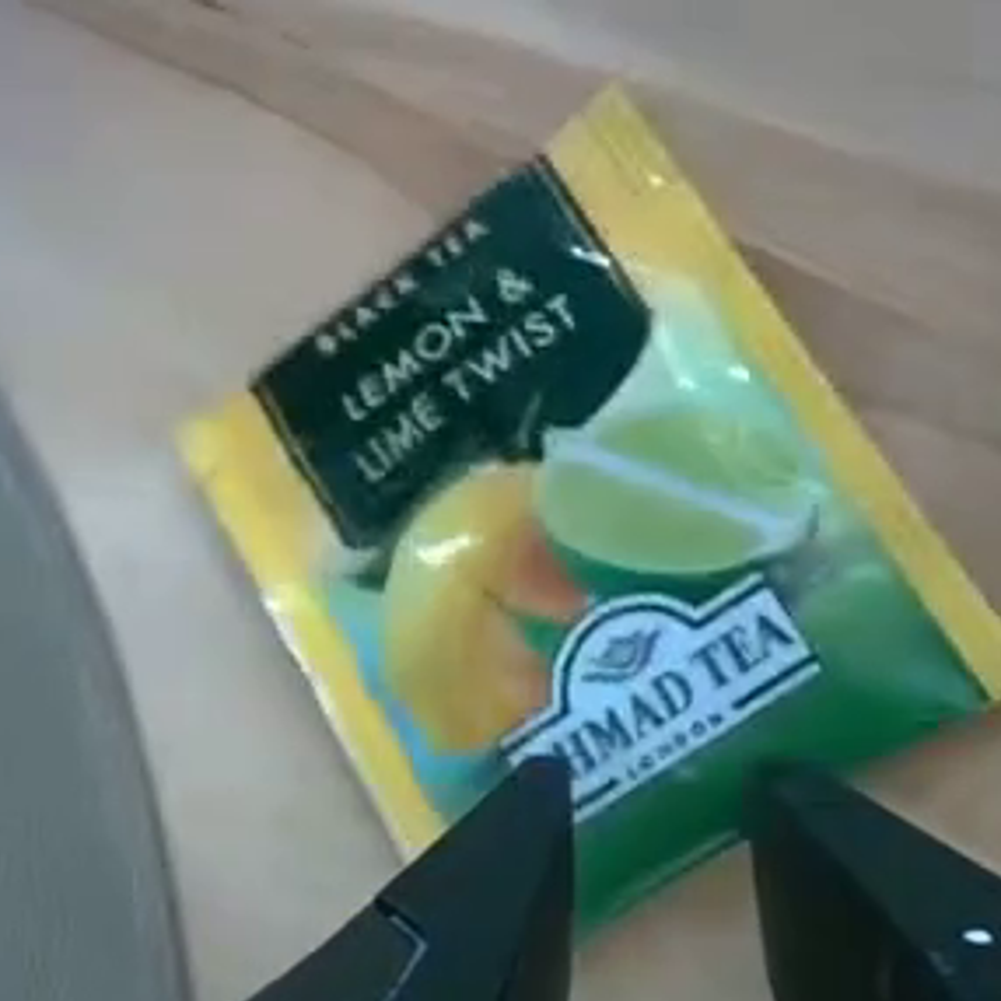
* **the yellow-green tea sachet_width:** 0.07 meters
* **camera depth of the yellow-green tea sachet:** 0.12 meters
